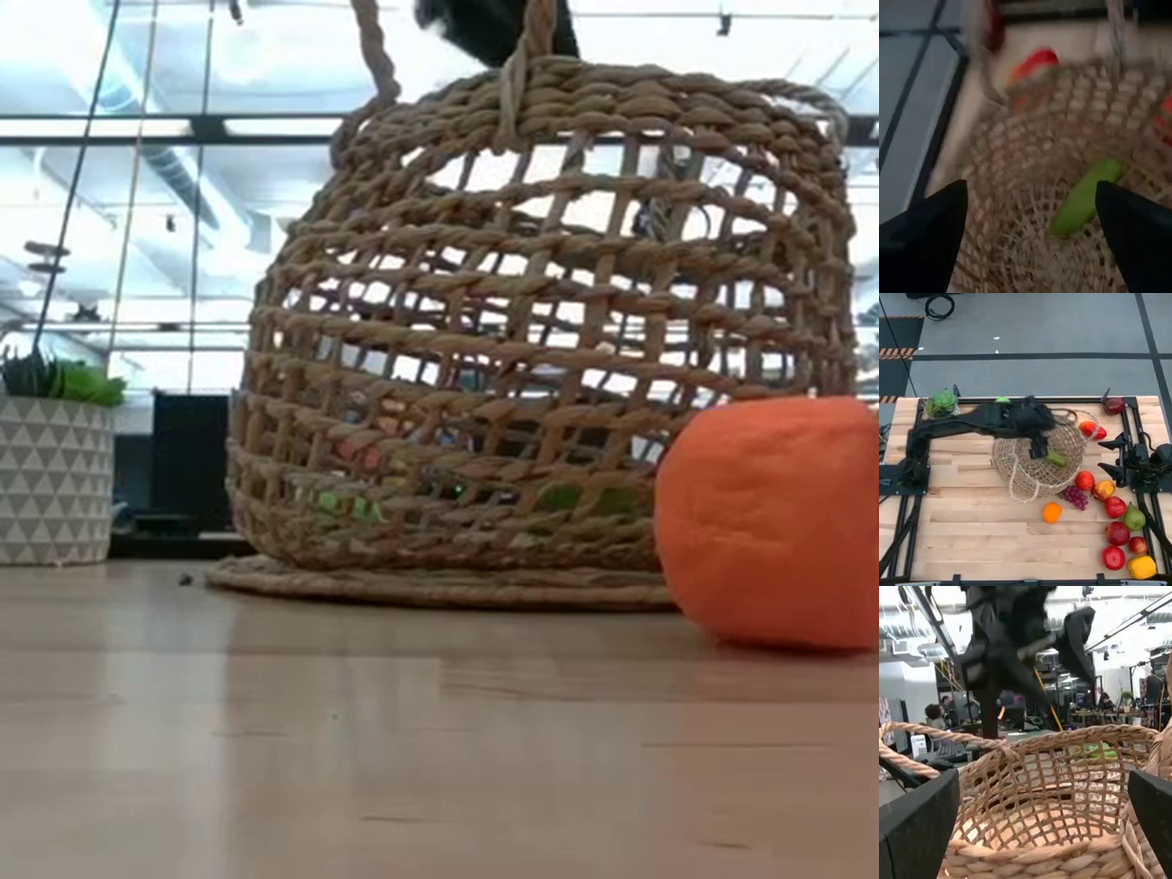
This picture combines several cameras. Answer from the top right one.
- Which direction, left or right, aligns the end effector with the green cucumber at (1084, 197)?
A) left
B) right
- B)
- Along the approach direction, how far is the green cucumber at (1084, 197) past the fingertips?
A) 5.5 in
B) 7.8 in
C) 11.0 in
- B)
